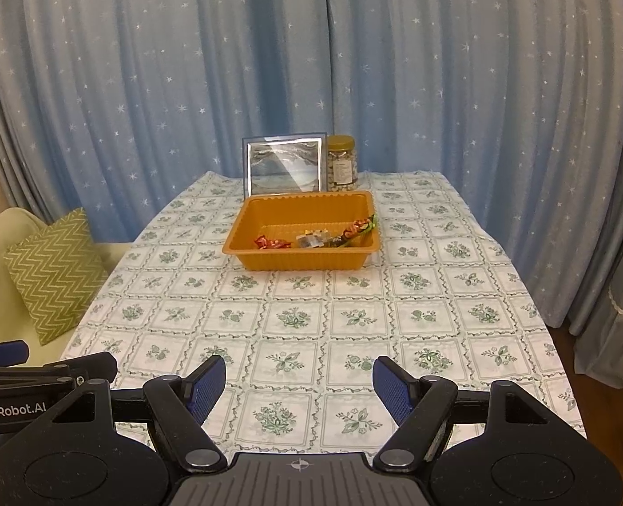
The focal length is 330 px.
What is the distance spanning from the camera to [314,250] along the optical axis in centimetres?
55.1

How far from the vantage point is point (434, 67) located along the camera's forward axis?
80.7cm

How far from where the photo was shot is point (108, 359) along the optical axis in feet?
0.523

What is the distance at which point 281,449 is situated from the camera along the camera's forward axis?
32.4 cm

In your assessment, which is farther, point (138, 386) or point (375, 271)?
point (375, 271)

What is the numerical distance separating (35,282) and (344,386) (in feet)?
3.726

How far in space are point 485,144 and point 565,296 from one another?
2.716 feet

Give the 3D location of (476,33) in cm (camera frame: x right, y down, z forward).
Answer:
(51.7, -70.1, 77.9)

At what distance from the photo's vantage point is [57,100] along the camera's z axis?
2.990 feet

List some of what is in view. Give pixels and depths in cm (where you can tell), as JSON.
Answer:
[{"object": "pale packet", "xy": [311, 239]}, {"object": "yellow-lidded jar", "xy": [342, 162], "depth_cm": 84.3}, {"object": "zigzag cushion", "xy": [58, 274], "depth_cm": 91.6}, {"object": "long red-and-green bar", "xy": [359, 228], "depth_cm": 58.8}, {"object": "floral checked cloth", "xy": [322, 316], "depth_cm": 50.2}, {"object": "orange plastic tray", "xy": [256, 260], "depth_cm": 58.8}]

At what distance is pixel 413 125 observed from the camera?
0.937 m

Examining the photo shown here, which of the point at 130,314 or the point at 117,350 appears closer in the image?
the point at 117,350

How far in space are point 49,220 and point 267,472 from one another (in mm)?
1626

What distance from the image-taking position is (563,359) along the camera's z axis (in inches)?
45.29

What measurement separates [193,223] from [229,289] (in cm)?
31.0

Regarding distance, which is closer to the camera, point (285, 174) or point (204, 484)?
point (204, 484)

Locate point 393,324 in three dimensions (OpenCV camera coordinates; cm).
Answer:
(12.2, 10.4, 47.5)

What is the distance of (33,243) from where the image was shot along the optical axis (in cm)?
90.7
